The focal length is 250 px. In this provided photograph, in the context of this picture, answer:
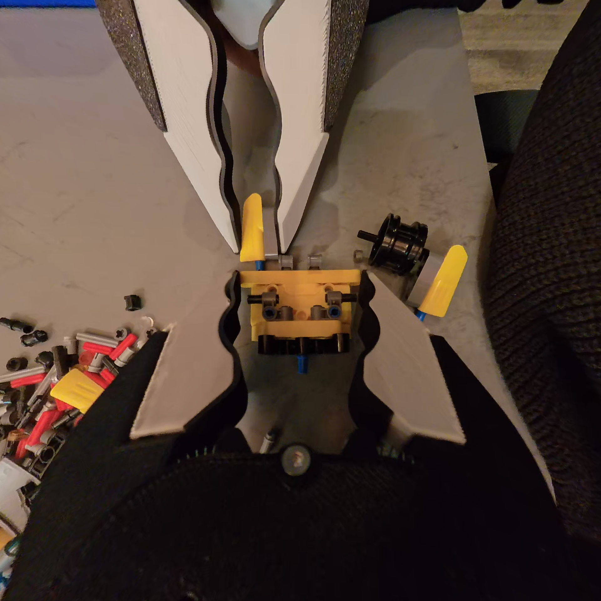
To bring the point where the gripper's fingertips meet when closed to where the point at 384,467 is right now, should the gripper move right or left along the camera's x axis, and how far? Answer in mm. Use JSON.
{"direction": "right", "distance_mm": 17}

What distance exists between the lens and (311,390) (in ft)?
0.46

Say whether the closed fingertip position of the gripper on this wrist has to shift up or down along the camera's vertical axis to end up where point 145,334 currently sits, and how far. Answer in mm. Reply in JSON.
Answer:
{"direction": "down", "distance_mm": 34}

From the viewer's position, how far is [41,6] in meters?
0.19

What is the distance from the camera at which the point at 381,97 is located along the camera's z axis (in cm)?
18.4

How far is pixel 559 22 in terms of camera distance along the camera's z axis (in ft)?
3.88

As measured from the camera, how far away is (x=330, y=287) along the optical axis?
0.477 ft

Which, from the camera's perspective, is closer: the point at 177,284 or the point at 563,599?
the point at 563,599

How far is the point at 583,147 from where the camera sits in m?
0.11

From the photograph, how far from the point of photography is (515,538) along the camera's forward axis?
4.5 centimetres

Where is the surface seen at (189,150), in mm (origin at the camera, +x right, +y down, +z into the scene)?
(-50, -68, 114)

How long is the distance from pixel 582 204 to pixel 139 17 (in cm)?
19.0

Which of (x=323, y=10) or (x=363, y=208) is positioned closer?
(x=323, y=10)

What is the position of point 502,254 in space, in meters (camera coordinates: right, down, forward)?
(0.113, -0.026, 0.140)

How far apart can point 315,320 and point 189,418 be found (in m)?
0.08

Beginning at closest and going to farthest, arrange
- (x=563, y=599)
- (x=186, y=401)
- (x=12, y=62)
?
(x=563, y=599) < (x=186, y=401) < (x=12, y=62)

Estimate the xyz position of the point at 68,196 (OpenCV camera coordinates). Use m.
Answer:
(-0.149, -0.067, 0.162)

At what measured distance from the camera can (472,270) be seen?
156 millimetres

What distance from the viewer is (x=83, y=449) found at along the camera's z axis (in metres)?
0.06

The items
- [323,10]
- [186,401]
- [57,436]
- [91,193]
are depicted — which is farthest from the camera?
[91,193]

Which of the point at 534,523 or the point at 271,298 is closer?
the point at 534,523

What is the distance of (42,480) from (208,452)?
125 millimetres

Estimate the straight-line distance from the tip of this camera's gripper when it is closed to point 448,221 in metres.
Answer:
0.10

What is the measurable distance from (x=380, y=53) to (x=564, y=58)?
4.63 inches

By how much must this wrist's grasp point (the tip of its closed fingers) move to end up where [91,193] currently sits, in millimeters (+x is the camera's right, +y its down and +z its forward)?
(-135, -55, 10)

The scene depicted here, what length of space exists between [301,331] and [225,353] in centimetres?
5.2
